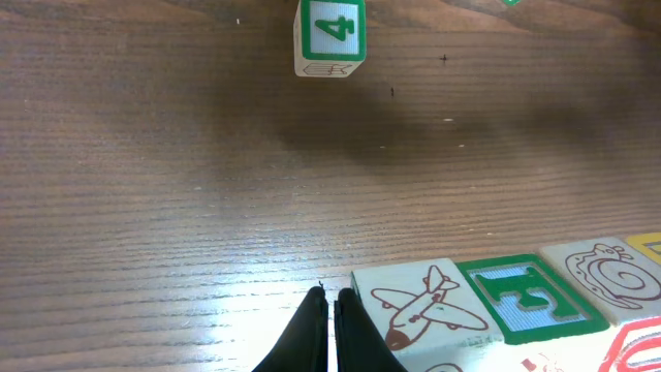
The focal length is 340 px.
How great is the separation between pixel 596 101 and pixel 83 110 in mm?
303

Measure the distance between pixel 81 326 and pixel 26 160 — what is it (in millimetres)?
83

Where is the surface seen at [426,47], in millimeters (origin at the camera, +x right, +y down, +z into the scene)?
(54, -81, 193)

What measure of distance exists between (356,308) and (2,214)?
0.176 meters

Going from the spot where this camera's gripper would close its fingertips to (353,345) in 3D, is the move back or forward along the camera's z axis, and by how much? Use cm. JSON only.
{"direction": "back", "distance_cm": 3.3}

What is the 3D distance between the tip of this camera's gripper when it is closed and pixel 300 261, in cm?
9.2

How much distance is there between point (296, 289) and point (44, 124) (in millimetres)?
146

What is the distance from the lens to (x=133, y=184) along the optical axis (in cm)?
16.4

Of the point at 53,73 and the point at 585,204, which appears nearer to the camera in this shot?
the point at 53,73

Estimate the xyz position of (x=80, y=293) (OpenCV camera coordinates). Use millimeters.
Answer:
(-124, 52, 162)

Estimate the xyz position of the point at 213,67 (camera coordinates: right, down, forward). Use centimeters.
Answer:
(-6.1, -6.0, 16.9)

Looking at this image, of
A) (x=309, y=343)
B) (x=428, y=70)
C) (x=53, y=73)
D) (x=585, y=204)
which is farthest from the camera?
(x=585, y=204)

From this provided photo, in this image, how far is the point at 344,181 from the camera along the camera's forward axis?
18.7cm

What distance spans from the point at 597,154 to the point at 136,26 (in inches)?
11.32

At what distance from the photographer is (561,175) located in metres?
0.220

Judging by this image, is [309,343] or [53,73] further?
[53,73]

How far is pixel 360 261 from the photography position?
19.3 centimetres

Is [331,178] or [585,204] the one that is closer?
[331,178]

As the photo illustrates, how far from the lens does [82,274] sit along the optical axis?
16.2cm

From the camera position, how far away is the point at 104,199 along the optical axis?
0.162m

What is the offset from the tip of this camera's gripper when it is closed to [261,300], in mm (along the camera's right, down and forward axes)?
(-38, 28, 86)

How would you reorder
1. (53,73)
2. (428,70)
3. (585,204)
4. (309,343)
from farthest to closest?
(585,204), (428,70), (53,73), (309,343)

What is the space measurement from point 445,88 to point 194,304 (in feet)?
0.605

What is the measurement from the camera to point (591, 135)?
223 mm

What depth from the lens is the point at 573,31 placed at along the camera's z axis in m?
0.215

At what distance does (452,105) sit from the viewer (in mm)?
199

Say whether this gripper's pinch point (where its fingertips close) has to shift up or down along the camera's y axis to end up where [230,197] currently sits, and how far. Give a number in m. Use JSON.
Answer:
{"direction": "up", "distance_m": 0.028}
